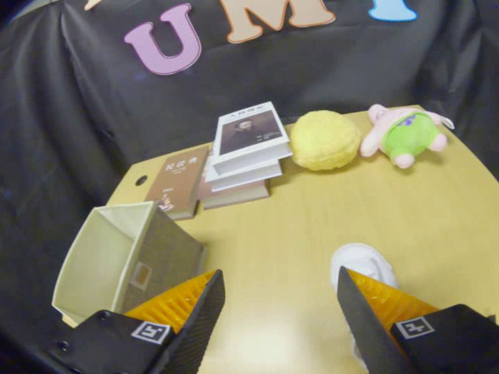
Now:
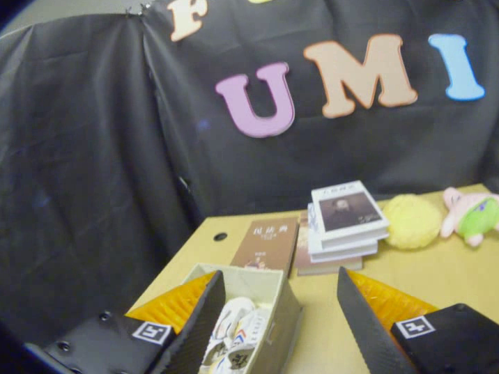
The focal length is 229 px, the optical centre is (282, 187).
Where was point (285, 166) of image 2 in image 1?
[197, 100]
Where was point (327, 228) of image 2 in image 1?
[223, 150]
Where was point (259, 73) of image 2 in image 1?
[163, 16]
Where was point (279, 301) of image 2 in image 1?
[148, 234]
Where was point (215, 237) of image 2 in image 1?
[136, 182]
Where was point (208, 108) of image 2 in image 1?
[119, 59]
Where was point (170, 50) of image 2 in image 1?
[84, 18]
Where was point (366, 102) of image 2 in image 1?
[275, 25]
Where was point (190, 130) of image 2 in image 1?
[105, 83]
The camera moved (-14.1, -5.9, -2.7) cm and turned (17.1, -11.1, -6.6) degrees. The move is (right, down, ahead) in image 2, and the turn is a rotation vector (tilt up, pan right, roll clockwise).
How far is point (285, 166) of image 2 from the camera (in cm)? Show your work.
In image 1: (197, 100)
Lens distortion: too large to triangulate
Depth by eye ≈ 92.6 cm
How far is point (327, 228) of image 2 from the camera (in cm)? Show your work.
In image 1: (223, 150)
Lens distortion: too large to triangulate
Depth by eye ≈ 53.7 cm
